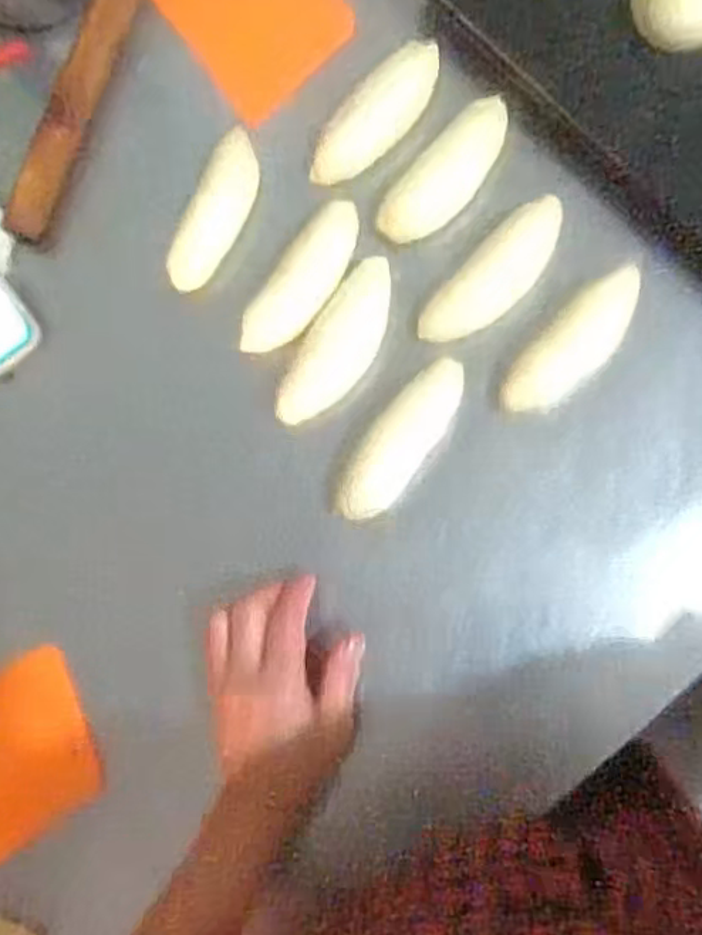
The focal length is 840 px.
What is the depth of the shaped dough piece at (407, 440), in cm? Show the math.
Edge pixels: (459, 361), (345, 518)
Physical size ≈ 11.4 cm
Size in the image = sqrt((459 - 345)^2 + (518 - 361)^2) = 194 px
Depth = focal length * physical size / size in the image = 840 * 11.4 / 194 = 49.4 cm
